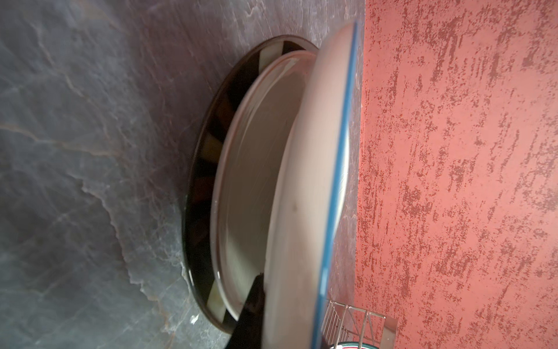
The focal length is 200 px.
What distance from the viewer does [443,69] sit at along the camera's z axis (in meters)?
0.32

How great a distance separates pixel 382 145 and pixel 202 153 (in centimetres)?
41.6

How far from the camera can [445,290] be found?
0.45 metres

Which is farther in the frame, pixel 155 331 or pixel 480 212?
pixel 480 212

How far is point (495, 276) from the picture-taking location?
380 mm

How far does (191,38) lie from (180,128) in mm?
46

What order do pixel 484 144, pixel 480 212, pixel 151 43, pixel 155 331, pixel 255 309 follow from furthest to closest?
1. pixel 480 212
2. pixel 484 144
3. pixel 155 331
4. pixel 151 43
5. pixel 255 309

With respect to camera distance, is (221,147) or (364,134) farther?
(364,134)

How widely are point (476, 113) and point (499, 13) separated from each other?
0.12 m

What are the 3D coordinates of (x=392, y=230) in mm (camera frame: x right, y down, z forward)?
(280, 128, 473)

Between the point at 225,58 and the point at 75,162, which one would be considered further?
the point at 225,58

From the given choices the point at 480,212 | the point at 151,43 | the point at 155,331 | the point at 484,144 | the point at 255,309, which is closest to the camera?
the point at 255,309

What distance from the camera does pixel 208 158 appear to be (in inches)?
3.77

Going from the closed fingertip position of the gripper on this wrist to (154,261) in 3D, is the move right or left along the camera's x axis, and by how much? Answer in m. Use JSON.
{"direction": "left", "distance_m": 0.066}

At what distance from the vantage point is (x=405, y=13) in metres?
0.32

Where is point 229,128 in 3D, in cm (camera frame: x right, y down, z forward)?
(-2.4, -2.1, 9.9)

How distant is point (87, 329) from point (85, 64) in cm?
10.6

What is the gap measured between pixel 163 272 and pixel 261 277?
0.06 meters

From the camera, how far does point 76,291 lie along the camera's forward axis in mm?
83

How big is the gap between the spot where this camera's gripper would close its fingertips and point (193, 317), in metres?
0.08

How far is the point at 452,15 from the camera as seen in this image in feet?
0.95

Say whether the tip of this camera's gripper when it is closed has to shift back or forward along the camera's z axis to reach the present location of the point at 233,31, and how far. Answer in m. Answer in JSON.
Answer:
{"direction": "forward", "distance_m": 0.032}

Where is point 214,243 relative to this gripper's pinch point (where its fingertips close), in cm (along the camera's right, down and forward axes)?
(-3.1, -1.7, 0.6)

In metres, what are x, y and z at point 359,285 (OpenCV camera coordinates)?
(0.258, 0.327, 0.614)

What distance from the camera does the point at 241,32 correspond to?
5.16 inches

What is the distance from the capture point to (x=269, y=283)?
61mm

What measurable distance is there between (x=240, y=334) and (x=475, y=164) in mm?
451
